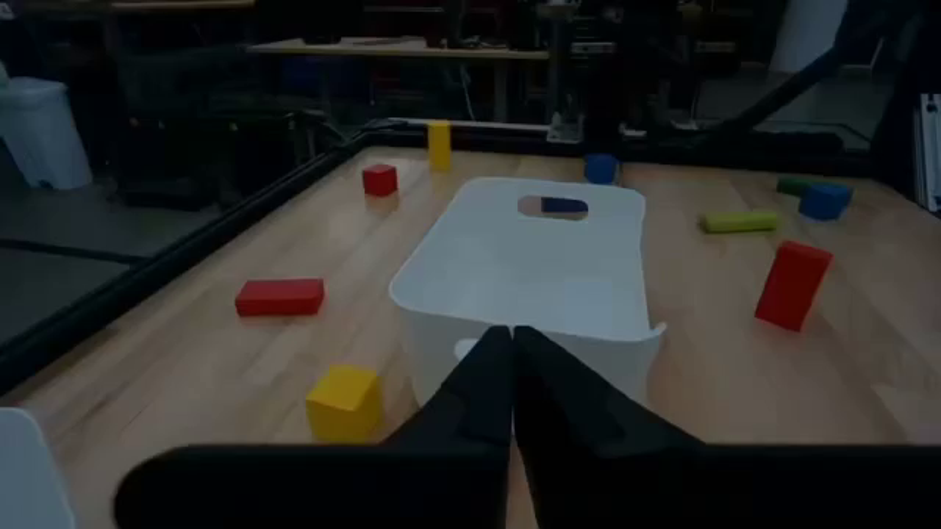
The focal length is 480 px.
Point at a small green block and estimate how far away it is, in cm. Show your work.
Location: (756, 221)
Edges: (700, 224), (776, 219)
Size in the image = √((776 - 700)² + (224 - 219)²) = 76 px
Physical size ≈ 7.9 cm
Depth = focal length · physical size / size in the image = 480 · 7.9 / 76 = 49.9 cm
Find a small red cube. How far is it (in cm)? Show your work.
Location: (275, 296)
Edges: (237, 297), (324, 297)
Size in the image = 324 - 237 = 87 px
Physical size ≈ 6.5 cm
Depth = focal length · physical size / size in the image = 480 · 6.5 / 87 = 35.9 cm
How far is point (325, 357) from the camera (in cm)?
32.2
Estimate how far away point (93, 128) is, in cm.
292.3
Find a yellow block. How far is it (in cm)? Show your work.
Location: (344, 398)
Edges: (306, 404), (381, 404)
Size in the image = 381 - 306 = 75 px
Physical size ≈ 4.0 cm
Depth = focal length · physical size / size in the image = 480 · 4.0 / 75 = 25.6 cm
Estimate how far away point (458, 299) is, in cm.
38.0
